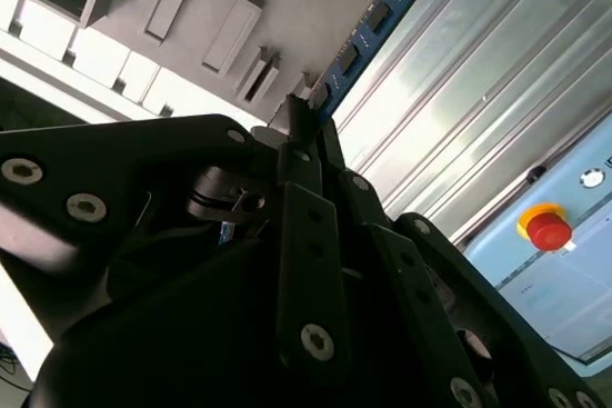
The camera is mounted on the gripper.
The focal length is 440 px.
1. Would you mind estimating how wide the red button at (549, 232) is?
Approximately 29 mm
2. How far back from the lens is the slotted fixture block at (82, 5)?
Approximately 277 mm
